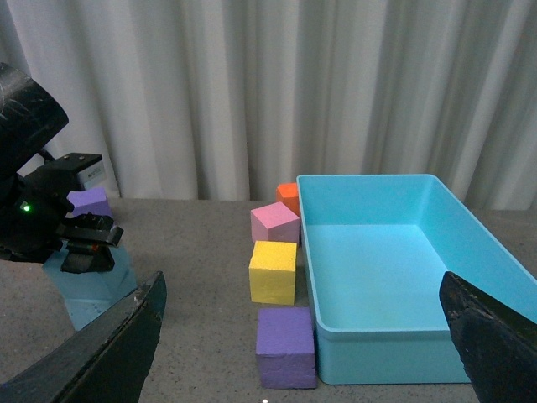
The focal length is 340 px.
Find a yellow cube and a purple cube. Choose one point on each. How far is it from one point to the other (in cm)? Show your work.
Yellow cube: at (273, 264), depth ≈ 43.4 cm
Purple cube: at (284, 348), depth ≈ 33.3 cm
Gap in the image plane ≈ 6.8 cm
Depth gap = 43.4 - 33.3 = 10.1 cm
Distance = √(gap in the image plane² + depth gap²) = √(6.8² + 10.1²) = 12.2 cm
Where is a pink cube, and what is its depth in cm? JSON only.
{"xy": [274, 222], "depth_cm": 52.4}
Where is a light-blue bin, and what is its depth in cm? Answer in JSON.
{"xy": [384, 235], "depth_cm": 59.8}
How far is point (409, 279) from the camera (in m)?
0.50
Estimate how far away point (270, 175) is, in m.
0.73
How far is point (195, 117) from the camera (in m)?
0.65
